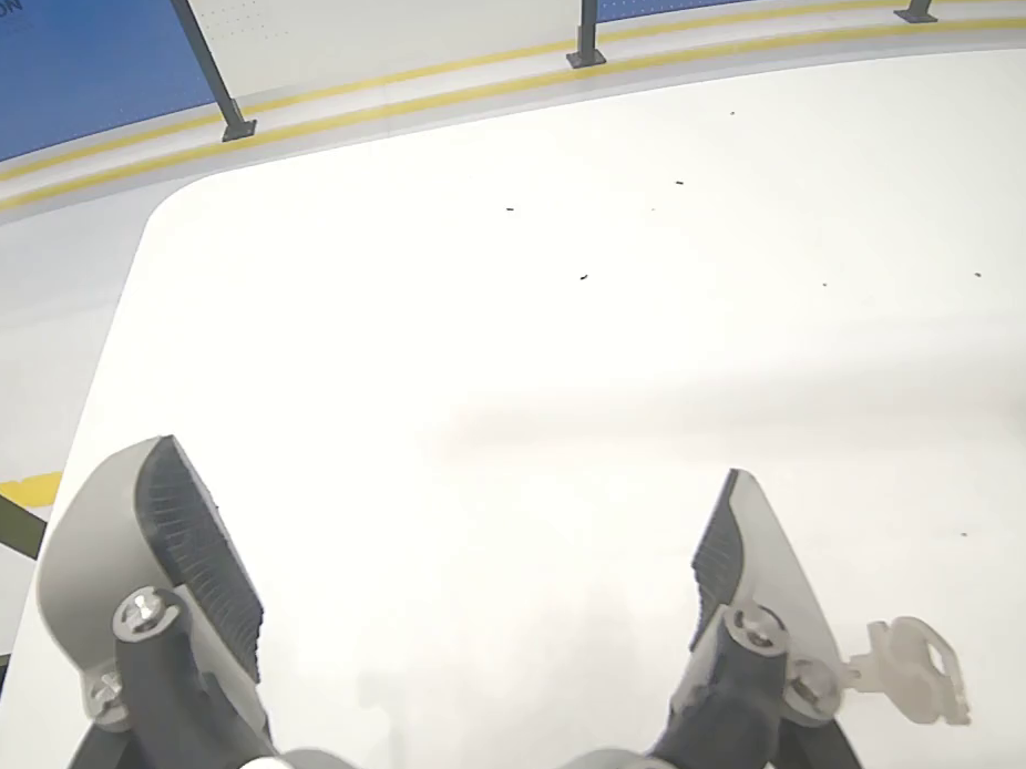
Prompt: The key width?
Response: Roughly 2.8 centimeters.

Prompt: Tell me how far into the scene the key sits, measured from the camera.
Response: It's 14.6 centimeters away.

